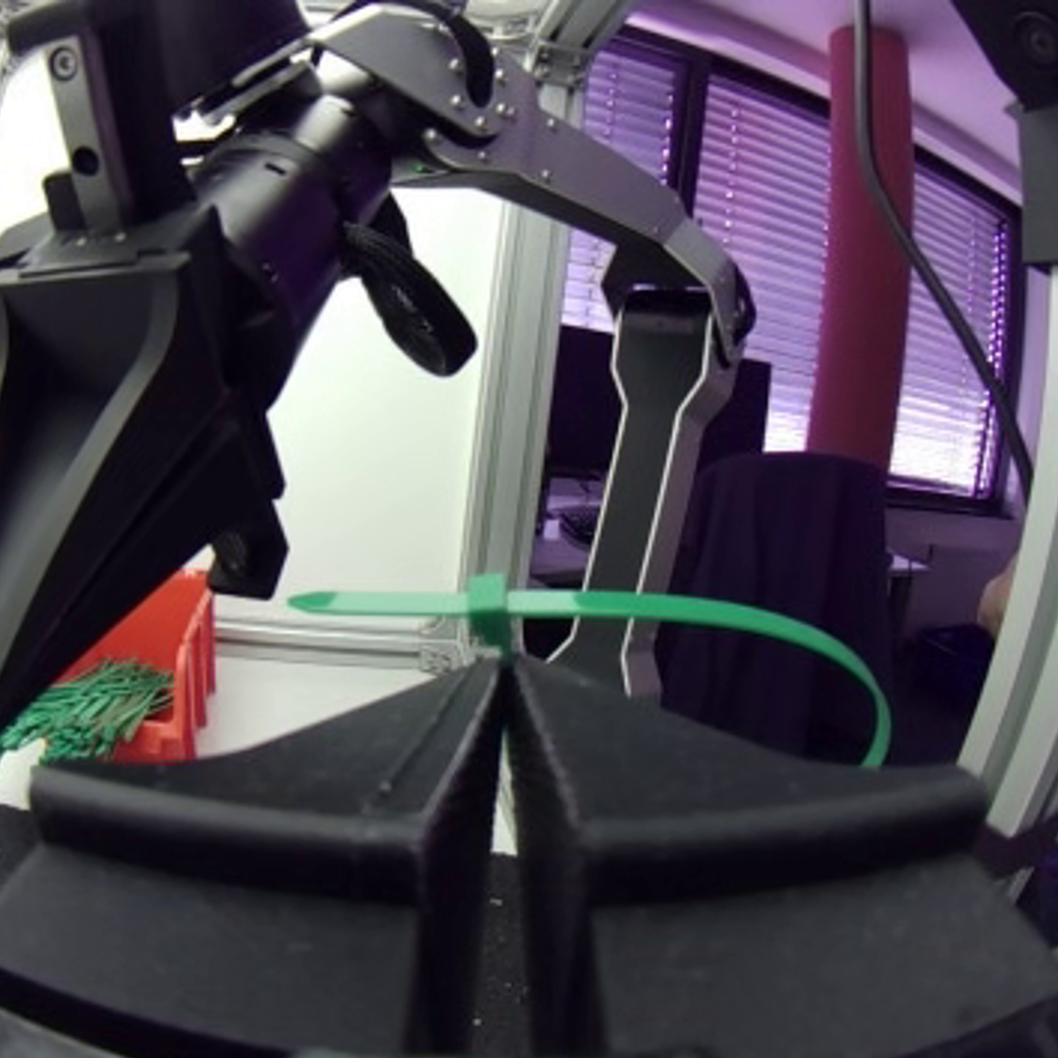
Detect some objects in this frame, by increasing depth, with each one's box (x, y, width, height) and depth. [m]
red plastic bin: [60, 571, 155, 191], 0.641 m
black office chair: [658, 454, 236, 308], 1.024 m
black computer monitor: [547, 326, 224, 152], 1.879 m
window blind: [562, 42, 119, 290], 2.314 m
window blind: [693, 75, 138, 376], 2.598 m
window blind: [891, 164, 122, 335], 2.936 m

